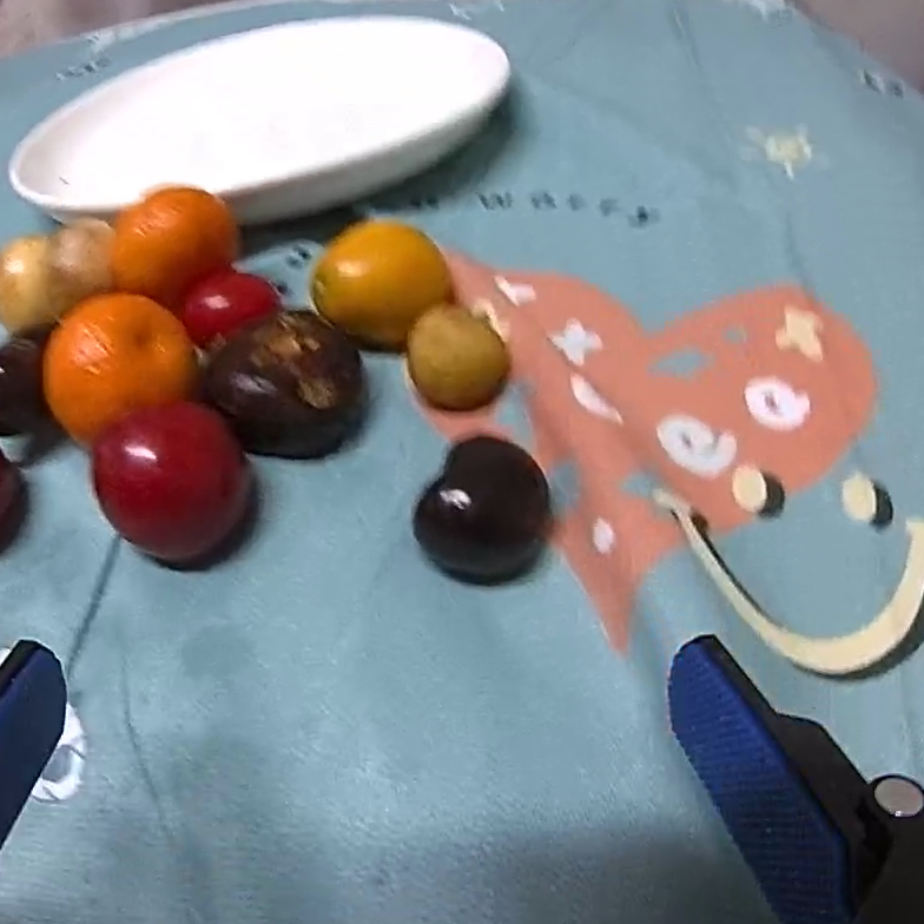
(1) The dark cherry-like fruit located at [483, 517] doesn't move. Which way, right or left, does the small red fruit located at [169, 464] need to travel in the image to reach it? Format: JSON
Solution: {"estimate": "right"}
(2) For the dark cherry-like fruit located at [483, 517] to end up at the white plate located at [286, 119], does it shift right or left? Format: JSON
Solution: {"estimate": "left"}
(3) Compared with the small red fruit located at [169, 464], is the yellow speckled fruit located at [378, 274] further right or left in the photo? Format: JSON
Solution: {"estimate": "right"}
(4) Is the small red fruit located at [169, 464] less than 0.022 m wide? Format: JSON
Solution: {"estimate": false}
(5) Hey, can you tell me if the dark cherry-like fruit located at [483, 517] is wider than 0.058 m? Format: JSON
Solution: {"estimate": false}
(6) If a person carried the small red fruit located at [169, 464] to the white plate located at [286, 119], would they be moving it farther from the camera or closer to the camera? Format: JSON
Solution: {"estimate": "farther"}
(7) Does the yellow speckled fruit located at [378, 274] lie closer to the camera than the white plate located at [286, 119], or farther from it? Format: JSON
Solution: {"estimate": "closer"}
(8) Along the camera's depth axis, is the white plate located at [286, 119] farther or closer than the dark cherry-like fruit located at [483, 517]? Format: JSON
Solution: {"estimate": "farther"}
